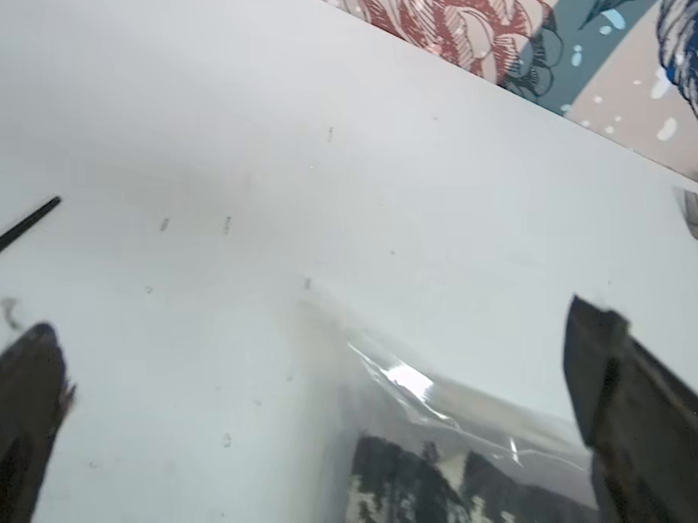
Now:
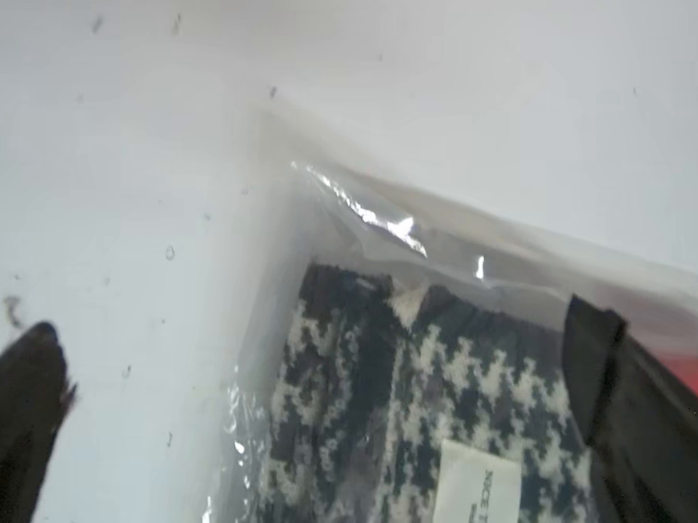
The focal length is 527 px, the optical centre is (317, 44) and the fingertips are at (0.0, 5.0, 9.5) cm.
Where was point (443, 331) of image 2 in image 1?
[487, 504]
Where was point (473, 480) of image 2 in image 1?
out of view
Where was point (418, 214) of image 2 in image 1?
[445, 397]
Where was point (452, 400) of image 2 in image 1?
out of view
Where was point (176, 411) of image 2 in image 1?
out of view
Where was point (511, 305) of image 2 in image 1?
[544, 480]
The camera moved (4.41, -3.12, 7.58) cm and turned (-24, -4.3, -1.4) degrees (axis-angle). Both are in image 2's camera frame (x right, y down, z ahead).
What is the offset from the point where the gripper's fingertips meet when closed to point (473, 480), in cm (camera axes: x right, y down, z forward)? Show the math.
In image 1: out of view, so can't triangulate
Depth by eye ≈ 22.9 cm
Right of the camera ≈ 6.8 cm
Down from the camera ≈ 17.8 cm
Offset = (right, down, depth) - fingertips = (6.8, 17.8, 22.9) - (0.0, 5.0, 9.5) = (6.8, 12.8, 13.4) cm
Between the fingers? no
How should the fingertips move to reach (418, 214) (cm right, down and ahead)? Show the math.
In image 1: (445, 397)
Lens distortion: small, but non-square pixels can throw off triangulation
Depth by eye ≈ 30.2 cm
Right of the camera ≈ 5.8 cm
Down from the camera ≈ 9.1 cm
Offset = (right, down, depth) - fingertips = (5.8, 9.1, 30.2) - (0.0, 5.0, 9.5) = (5.8, 4.1, 20.7) cm
Between the fingers? no
